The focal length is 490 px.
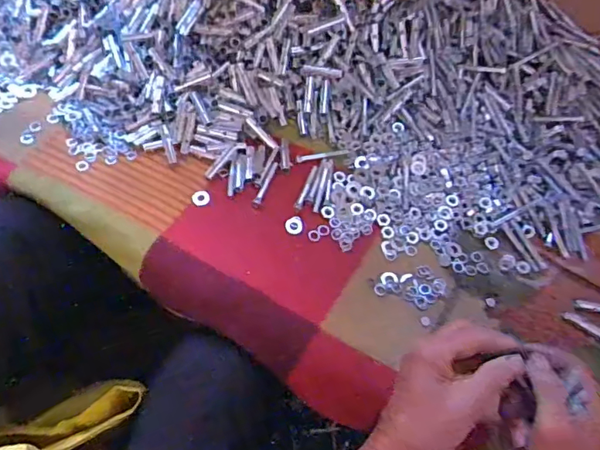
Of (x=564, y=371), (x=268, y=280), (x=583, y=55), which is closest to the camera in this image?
(x=564, y=371)

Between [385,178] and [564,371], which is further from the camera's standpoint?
[385,178]

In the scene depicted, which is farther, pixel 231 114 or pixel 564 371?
pixel 231 114

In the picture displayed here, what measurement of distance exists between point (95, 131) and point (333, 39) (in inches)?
10.96

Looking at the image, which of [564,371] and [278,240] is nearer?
[564,371]

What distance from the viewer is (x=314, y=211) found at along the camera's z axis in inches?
19.61

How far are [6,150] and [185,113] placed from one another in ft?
0.630

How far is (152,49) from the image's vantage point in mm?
535

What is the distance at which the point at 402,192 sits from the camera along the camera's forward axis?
1.683 ft

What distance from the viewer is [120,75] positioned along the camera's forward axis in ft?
1.737

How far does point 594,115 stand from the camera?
56.0 centimetres

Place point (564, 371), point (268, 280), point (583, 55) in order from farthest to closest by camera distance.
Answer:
point (583, 55)
point (268, 280)
point (564, 371)

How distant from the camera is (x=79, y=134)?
0.519m

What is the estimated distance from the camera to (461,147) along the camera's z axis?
0.522m

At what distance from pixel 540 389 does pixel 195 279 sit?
0.302 metres

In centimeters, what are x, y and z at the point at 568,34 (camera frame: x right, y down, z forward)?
(32.0, -22.7, 58.7)

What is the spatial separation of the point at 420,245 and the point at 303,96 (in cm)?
20.7

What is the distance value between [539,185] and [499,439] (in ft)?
0.872

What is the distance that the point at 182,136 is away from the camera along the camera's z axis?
51.9cm

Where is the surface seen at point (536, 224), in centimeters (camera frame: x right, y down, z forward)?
(24.0, 0.0, 49.9)

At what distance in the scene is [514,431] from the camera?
356 millimetres

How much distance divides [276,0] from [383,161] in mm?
222

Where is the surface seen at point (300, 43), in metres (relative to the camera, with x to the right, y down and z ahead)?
(0.000, -0.204, 0.550)
